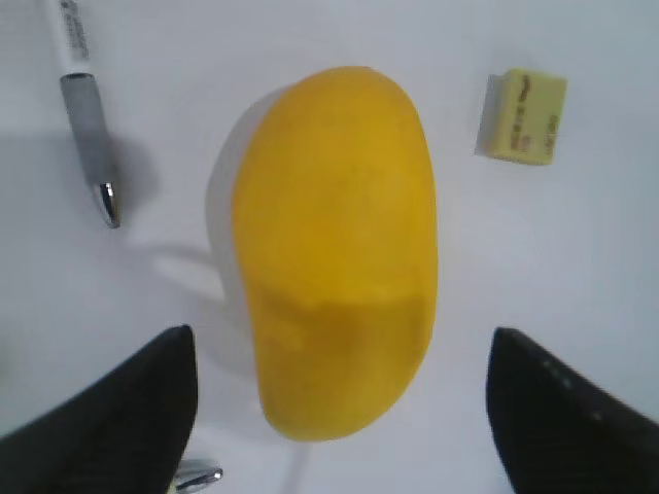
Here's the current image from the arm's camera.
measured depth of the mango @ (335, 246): 14.2 centimeters
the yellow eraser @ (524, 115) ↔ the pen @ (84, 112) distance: 15.5 centimeters
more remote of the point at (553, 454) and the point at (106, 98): the point at (106, 98)
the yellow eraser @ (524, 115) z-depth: 18.3 centimeters
